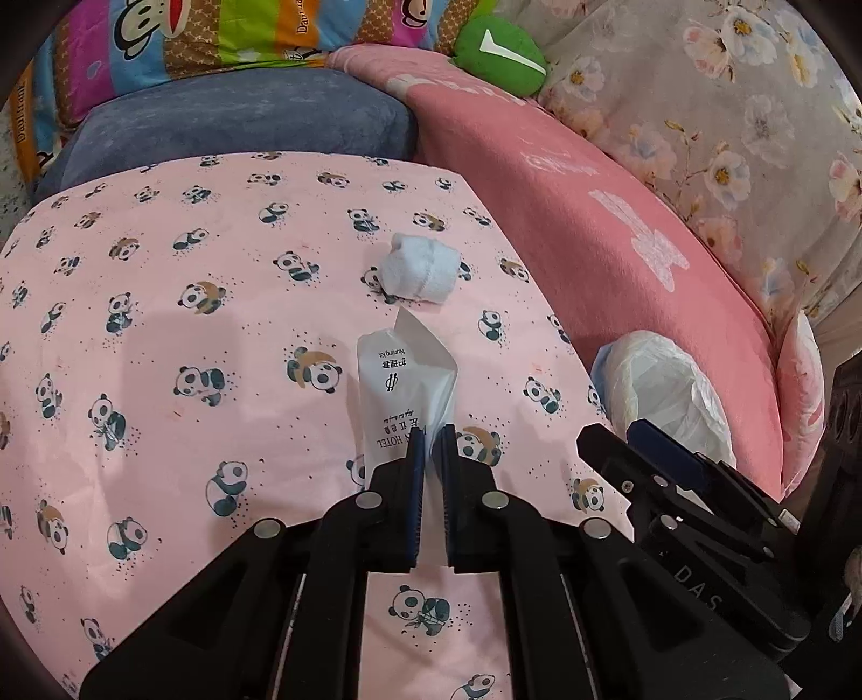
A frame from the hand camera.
Let's figure out how wide the rolled white cloth ball is. [metres]
Answer:
Best guess: 0.056 metres.
Determine whether the pink panda sheet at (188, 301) or the white hotel packet is closer to the camera.
Answer:
The white hotel packet, by the look of it.
The pink panda sheet and the rolled white cloth ball at (421, 268): distance? [metres]
Answer:
About 0.169 metres, straight-line.
Distance of the rolled white cloth ball from the lens? [metres]
Answer:
It's 0.221 metres away.
